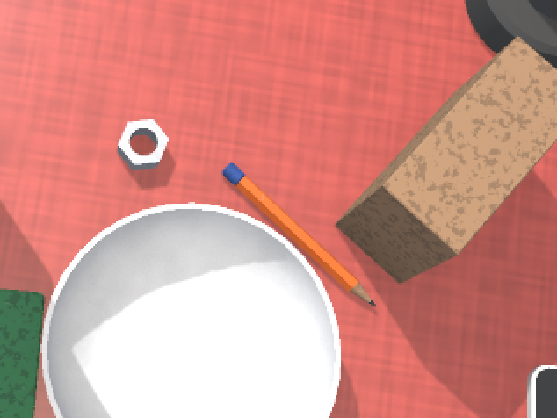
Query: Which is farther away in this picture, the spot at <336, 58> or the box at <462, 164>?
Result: spot at <336, 58>
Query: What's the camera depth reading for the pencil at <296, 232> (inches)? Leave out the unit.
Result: 25.1
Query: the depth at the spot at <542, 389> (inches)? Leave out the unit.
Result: 25.5
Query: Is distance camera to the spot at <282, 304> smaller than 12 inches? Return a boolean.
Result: False
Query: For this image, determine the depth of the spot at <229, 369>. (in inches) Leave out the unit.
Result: 24.2
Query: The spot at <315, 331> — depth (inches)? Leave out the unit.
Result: 23.9
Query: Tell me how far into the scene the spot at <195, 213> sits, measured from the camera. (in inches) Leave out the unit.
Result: 23.5
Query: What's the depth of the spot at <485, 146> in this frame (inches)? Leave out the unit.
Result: 22.8
